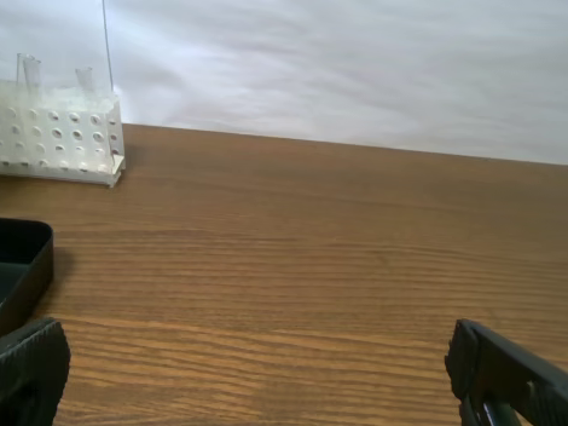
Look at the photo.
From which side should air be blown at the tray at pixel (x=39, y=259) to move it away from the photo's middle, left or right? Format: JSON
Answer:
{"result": "right"}
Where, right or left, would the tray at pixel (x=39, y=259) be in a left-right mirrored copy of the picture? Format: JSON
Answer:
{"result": "right"}
